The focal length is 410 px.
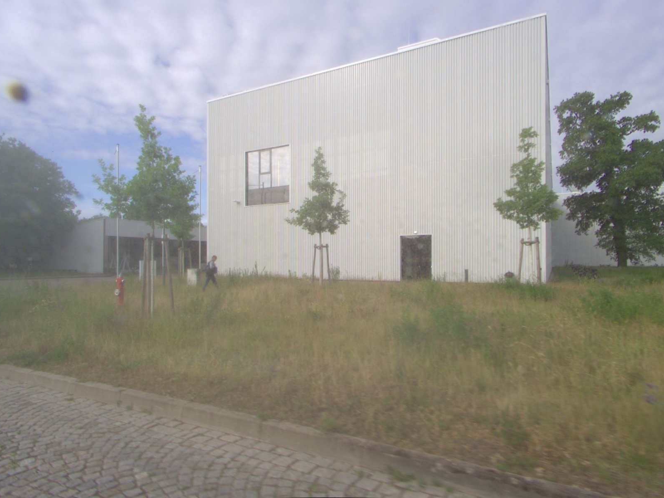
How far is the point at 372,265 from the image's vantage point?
89.0 feet

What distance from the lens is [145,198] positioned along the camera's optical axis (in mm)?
9866

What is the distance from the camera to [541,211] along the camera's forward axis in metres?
13.9

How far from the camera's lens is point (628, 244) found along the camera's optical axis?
52119 millimetres

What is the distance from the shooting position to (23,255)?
4213cm

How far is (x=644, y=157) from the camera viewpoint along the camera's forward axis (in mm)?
49260

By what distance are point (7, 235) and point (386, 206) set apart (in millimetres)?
34121

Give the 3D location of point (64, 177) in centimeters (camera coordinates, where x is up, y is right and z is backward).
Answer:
(828, -3231, -4905)

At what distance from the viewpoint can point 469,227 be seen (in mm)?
24191

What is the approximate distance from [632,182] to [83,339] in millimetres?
56954

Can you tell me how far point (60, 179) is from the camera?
4732 cm

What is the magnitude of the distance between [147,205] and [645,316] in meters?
11.0

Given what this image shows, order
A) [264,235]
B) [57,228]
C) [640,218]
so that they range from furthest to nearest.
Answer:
[640,218]
[57,228]
[264,235]

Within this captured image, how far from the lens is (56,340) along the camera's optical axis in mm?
6716

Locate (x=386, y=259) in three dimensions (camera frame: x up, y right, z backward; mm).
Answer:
(-656, 3599, -26633)

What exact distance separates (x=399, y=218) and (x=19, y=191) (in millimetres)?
34103

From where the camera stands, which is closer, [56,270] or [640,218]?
[56,270]

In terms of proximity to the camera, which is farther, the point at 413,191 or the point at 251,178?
the point at 251,178

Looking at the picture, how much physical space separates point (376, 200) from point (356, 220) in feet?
6.17

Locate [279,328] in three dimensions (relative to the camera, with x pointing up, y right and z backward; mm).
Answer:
(-1586, -1082, -8456)

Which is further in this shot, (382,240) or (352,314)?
(382,240)

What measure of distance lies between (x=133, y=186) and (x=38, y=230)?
41366 millimetres

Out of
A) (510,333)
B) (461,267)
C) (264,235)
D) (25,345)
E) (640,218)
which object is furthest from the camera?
(640,218)
